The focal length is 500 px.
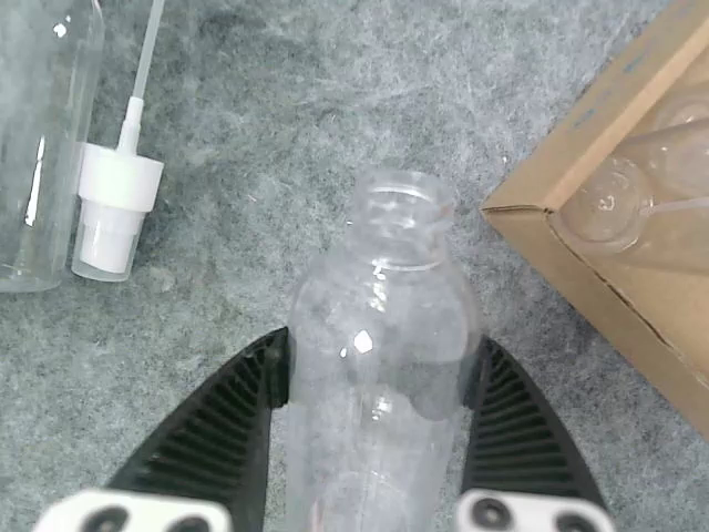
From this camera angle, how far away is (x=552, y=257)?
0.154 meters

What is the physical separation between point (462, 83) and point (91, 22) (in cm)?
12.4

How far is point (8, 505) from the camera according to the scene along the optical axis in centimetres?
17.5

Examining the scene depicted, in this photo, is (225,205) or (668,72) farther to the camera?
(225,205)

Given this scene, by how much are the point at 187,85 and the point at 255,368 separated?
0.343ft

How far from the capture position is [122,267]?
160 mm

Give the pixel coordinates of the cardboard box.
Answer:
(612, 290)

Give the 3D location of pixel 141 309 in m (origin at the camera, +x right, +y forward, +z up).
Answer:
(-0.077, 0.172, -0.015)

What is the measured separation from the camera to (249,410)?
10.1cm

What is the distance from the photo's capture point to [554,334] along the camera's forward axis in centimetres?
18.8

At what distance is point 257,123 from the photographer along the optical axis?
0.558ft

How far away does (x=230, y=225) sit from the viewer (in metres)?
0.172

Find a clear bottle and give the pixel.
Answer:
(382, 321)

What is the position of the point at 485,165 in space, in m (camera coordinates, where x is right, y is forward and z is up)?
(0.043, 0.179, 0.037)

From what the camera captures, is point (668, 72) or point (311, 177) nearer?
point (668, 72)

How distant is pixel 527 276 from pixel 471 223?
0.097 ft

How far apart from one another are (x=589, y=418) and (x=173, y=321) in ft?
0.521

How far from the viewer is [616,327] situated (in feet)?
0.528
